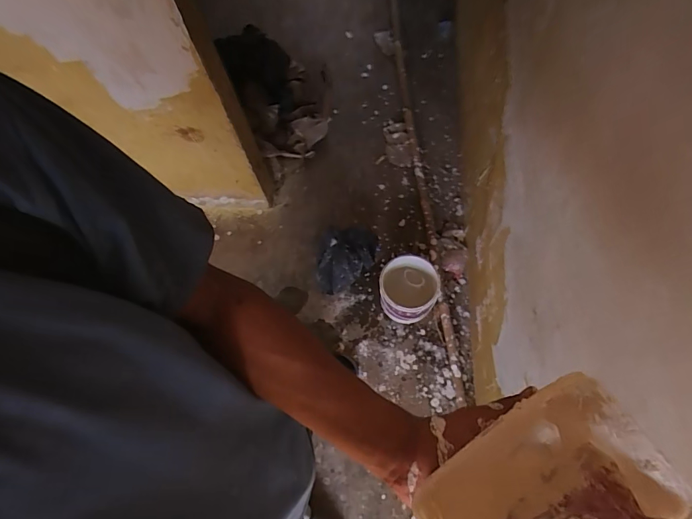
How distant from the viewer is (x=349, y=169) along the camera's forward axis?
1.599m

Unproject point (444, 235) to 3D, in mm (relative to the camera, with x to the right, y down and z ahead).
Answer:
(352, -87, 1453)

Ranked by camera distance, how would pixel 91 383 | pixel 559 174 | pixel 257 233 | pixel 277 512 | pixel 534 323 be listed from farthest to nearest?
pixel 257 233, pixel 534 323, pixel 559 174, pixel 277 512, pixel 91 383

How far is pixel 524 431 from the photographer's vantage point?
354mm

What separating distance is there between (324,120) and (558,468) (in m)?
1.500

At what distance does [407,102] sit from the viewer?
1681 millimetres

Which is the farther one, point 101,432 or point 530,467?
point 530,467

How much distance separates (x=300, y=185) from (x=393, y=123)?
45.4 cm

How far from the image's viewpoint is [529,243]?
0.833 meters

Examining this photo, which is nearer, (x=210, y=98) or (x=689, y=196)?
(x=689, y=196)

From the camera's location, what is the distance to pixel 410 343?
4.402 ft

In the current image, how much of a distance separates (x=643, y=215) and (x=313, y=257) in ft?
3.625

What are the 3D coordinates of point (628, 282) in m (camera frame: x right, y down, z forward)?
(0.351, 0.028, 0.508)

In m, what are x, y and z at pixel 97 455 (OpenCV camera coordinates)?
(-0.127, 0.100, 0.209)

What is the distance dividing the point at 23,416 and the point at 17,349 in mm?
29

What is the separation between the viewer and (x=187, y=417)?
28.3 centimetres

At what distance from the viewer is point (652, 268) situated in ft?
1.516

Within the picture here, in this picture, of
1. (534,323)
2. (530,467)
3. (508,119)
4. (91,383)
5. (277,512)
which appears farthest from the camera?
(508,119)

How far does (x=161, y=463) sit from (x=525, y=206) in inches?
31.81

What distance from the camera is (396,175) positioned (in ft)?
5.124

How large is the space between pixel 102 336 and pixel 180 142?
1.148m

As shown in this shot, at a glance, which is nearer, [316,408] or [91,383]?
[91,383]

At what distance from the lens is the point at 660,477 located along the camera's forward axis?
0.296m
